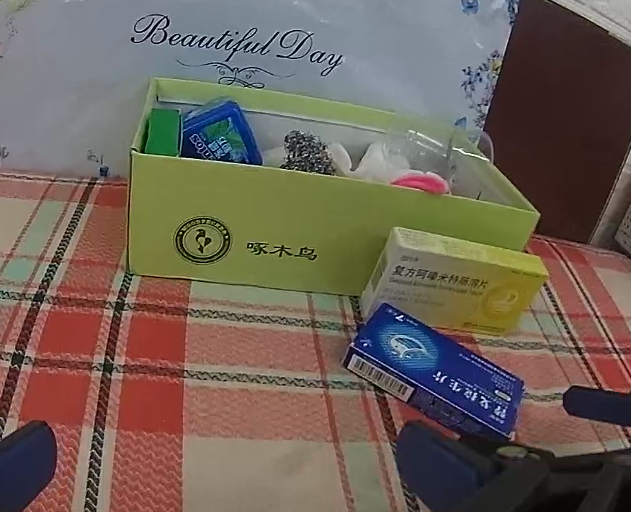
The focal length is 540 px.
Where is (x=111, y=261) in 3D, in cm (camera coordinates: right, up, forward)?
(-13.7, -0.3, 34.4)

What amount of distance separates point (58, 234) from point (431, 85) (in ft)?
1.131

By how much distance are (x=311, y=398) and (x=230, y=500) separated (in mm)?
83

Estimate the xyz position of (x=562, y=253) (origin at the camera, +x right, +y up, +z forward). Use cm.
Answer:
(27.0, 0.7, 53.9)

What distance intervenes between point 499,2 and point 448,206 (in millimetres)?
236

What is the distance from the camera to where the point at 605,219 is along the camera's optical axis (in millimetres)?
612

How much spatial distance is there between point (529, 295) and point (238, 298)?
20.9 cm

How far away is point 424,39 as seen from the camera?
1.459 ft

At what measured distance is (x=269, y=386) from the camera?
0.293m

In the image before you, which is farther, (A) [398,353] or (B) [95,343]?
(A) [398,353]

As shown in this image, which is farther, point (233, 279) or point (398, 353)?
point (233, 279)

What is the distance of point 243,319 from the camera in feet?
1.088

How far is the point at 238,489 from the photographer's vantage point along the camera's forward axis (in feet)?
0.768

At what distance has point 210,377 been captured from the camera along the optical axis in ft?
0.941

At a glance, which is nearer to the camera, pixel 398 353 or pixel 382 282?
pixel 398 353

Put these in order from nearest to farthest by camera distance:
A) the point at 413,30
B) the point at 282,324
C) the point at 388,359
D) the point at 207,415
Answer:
the point at 207,415 → the point at 388,359 → the point at 282,324 → the point at 413,30

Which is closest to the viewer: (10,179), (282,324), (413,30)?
(282,324)

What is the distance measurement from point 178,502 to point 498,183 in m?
0.333

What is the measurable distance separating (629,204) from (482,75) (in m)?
0.297

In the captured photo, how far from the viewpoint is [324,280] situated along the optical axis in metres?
0.367

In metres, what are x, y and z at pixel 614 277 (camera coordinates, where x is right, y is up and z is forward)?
(0.338, -0.018, 0.534)

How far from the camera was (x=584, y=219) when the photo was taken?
593 millimetres

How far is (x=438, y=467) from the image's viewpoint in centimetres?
11.4
